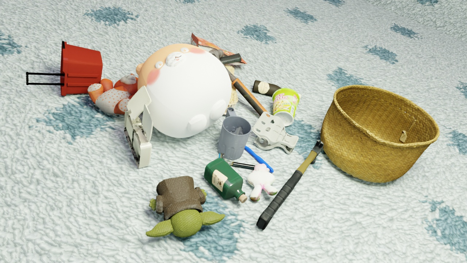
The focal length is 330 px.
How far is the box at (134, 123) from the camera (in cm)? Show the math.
Opposite edges: (142, 85), (140, 168)
Real size ≈ 21.5 cm
Size in the image = √((142 − 140)² + (168 − 85)²) = 83 px
Depth = focal length × real size ÷ size in the image = 330 × 21.5 ÷ 83 = 85.5 cm
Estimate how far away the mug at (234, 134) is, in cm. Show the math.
Opposite edges: (234, 110), (221, 157)
Real size ≈ 14.4 cm
Size in the image = √((234 − 221)² + (157 − 110)²) = 49 px
Depth = focal length × real size ÷ size in the image = 330 × 14.4 ÷ 49 = 97.0 cm
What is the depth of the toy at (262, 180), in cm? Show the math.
Opposite edges: (262, 163), (270, 195)
Real size ≈ 8.9 cm
Size in the image = √((270 − 262)² + (195 − 163)²) = 33 px
Depth = focal length × real size ÷ size in the image = 330 × 8.9 ÷ 33 = 89.0 cm
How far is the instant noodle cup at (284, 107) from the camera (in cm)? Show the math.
Opposite edges: (286, 88), (286, 126)
Real size ≈ 13.3 cm
Size in the image = 126 − 88 = 38 px
Depth = focal length × real size ÷ size in the image = 330 × 13.3 ÷ 38 = 115.5 cm
